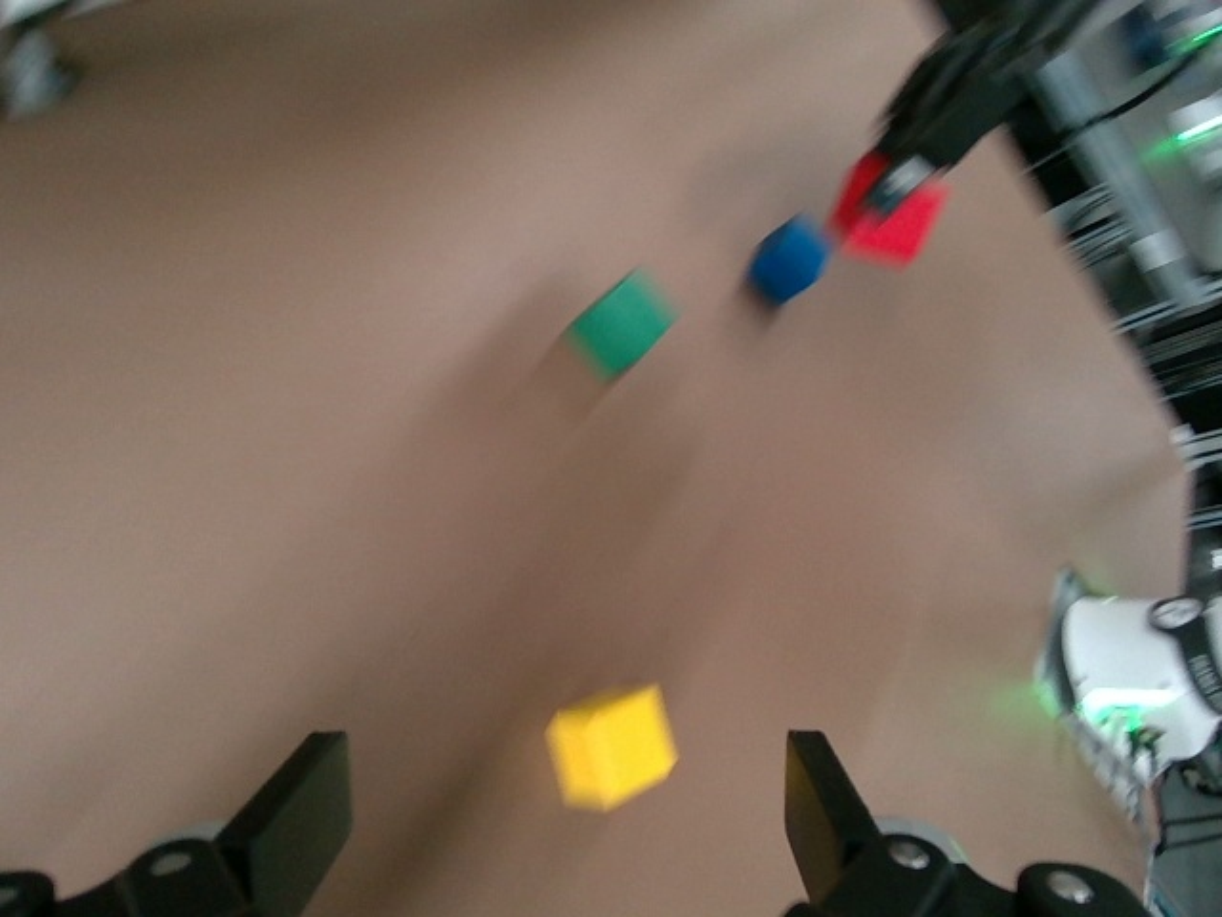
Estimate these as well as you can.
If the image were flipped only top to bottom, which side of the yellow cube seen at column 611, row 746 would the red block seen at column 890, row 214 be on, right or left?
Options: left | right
right
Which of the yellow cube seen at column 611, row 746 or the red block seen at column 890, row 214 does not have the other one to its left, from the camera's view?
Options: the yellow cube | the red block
the yellow cube
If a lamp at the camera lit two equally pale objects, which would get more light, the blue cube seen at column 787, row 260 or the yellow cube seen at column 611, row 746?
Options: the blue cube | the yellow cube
the yellow cube
